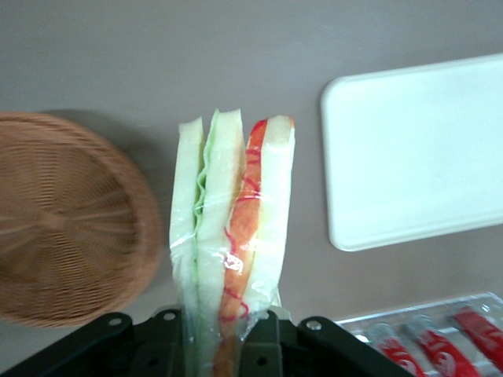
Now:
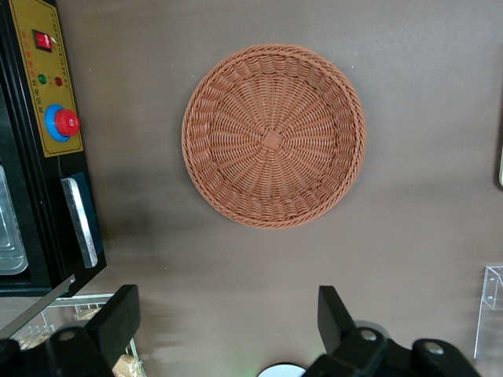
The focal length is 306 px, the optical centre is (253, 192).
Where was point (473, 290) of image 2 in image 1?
hidden
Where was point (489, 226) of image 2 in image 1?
[331, 284]
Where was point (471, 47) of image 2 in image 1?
[279, 100]
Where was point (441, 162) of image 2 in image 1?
hidden
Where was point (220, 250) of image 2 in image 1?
[27, 346]
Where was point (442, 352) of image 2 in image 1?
on the gripper
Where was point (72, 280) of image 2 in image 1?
out of view
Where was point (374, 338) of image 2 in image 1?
on the gripper
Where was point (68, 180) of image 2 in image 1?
out of view
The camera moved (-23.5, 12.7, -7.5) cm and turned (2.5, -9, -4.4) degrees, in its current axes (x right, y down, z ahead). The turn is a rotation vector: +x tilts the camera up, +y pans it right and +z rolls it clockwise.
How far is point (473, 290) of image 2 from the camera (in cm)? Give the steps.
Match in image 1: hidden, so can't triangulate
Depth ≈ 59.4 cm
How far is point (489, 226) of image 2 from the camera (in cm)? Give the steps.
Match in image 1: (331, 284)
Lens distortion: small
Without the rotation = (331, 284) rotated by (-2.5, 9, 4.4) degrees = (378, 312)
Parallax in x = 378 - 489 = -111 px
Pixels from centre = 378 - 253 = 125 px
Depth = (focal length × move right - pixels from centre × move ahead) / parallax = (306 × (-23.5) - 125 × (-7.5)) / (-111) = (-7191 - (-937.5)) / (-111) = -6253.5 / (-111) = 56.3 cm
